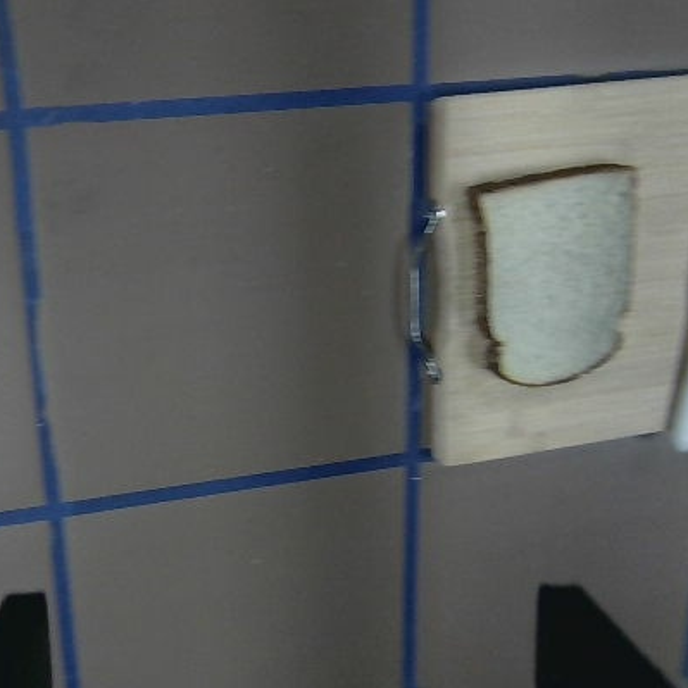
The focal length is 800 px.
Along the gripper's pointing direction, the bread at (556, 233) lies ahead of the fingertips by 0.341m.
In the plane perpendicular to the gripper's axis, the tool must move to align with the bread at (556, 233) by 0.188m to the right and 0.071m up.
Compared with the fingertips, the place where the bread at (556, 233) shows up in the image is higher.
